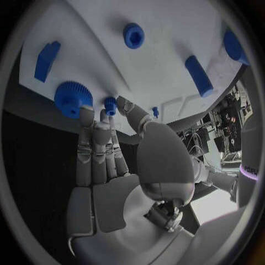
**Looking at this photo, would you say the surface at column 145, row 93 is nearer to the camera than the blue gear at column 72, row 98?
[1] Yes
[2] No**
2

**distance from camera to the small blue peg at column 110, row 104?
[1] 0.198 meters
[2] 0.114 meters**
2

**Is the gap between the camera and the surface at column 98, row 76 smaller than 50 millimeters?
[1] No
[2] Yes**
1

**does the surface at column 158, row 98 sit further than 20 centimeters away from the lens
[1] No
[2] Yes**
1

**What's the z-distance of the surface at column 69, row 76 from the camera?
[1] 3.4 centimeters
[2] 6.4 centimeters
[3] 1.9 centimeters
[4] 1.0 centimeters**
2

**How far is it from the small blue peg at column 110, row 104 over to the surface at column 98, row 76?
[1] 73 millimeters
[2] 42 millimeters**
2

